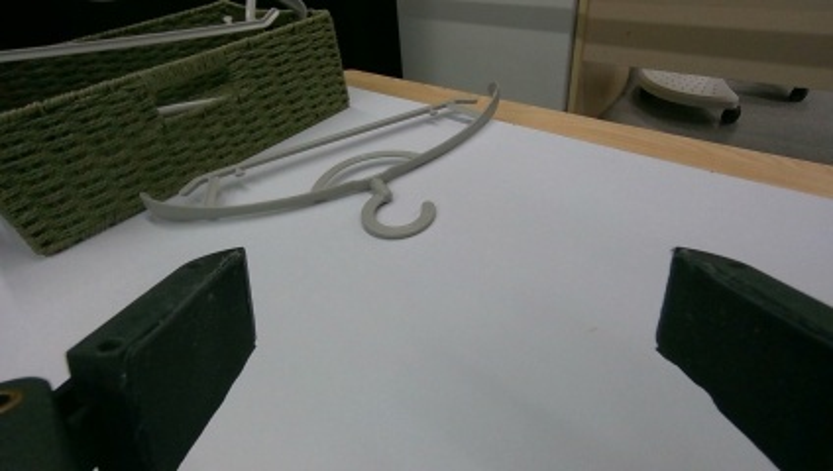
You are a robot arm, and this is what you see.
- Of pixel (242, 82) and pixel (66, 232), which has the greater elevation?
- pixel (242, 82)
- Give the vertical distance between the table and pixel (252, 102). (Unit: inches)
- about 2.2 in
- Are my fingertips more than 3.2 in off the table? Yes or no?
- yes
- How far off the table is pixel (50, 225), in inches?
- about 1.1 in
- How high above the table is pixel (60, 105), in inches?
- about 4.5 in
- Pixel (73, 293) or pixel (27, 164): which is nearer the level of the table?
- pixel (73, 293)
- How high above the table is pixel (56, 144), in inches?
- about 3.4 in
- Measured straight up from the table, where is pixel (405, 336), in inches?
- about 0.0 in
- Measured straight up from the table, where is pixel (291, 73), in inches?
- about 2.7 in
